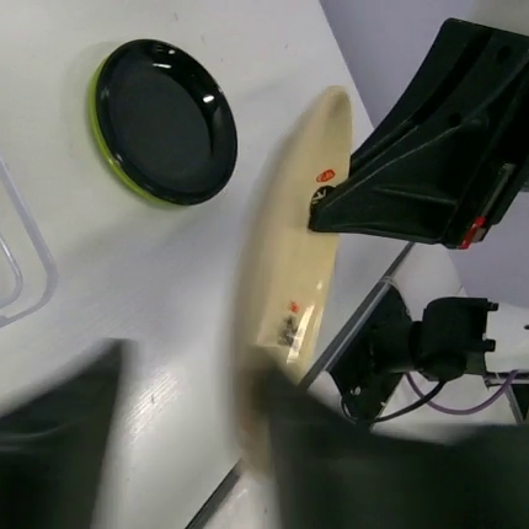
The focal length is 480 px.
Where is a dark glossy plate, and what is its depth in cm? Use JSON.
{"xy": [163, 123], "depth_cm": 44.2}
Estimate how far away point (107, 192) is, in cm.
40.7
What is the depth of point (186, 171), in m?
0.45
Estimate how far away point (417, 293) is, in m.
0.72
